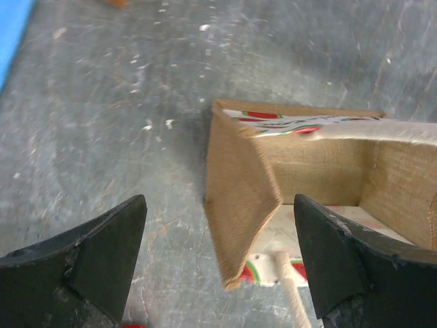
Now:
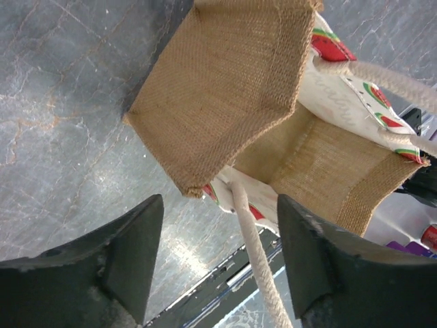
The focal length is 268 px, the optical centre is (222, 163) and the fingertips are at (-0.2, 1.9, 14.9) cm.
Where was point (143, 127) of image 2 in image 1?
[213, 218]
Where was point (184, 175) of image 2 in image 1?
[226, 271]
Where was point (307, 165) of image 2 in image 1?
[384, 181]
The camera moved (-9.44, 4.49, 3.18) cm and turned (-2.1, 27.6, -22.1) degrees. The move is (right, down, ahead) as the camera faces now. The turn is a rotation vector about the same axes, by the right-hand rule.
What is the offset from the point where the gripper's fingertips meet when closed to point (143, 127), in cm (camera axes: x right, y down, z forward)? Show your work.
Same point in image 1: (213, 218)
Lens distortion: small
Without the rotation = (213, 218) rotated by (2.1, -27.6, 22.1) degrees = (51, 180)
Shift in x = 51 - 143 = -92 px
Pixels from centre = 51 - 222 = -171 px
Depth = (focal length * move right - pixels from centre * move ahead) / shift = (268 * (-9.44) - (-171) * 3.18) / (-92) = (-2529.92 - (-543.78)) / (-92) = -1986.14 / (-92) = 21.6 cm
Right of the camera = (x - centre x) * depth / focal length = (143 - 222) * 21.6 / 268 = -6.4 cm
Down from the camera = (y - centre y) * depth / focal length = (127 - 163) * 21.6 / 268 = -2.9 cm
Offset = (right, down, depth) - fingertips = (-6.4, -2.9, 21.6) - (-0.2, 1.9, 14.9) = (-6.2, -4.8, 6.7) cm
Is that point where the fingertips would close? no
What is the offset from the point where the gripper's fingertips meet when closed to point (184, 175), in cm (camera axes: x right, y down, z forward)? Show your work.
Same point in image 1: (226, 271)
Lens distortion: small
Without the rotation = (226, 271) rotated by (2.1, -27.6, 22.1) degrees = (43, 241)
Shift in x = 43 - 184 = -141 px
Pixels from centre = 43 - 222 = -179 px
Depth = (focal length * move right - pixels from centre * move ahead) / shift = (268 * (-9.44) - (-179) * 3.18) / (-141) = (-2529.92 - (-569.22)) / (-141) = -1960.7 / (-141) = 13.9 cm
Right of the camera = (x - centre x) * depth / focal length = (184 - 222) * 13.9 / 268 = -2.0 cm
Down from the camera = (y - centre y) * depth / focal length = (175 - 163) * 13.9 / 268 = 0.6 cm
Offset = (right, down, depth) - fingertips = (-2.0, 0.6, 13.9) - (-0.2, 1.9, 14.9) = (-1.8, -1.3, -1.0) cm
Is that point where the fingertips would close? maybe
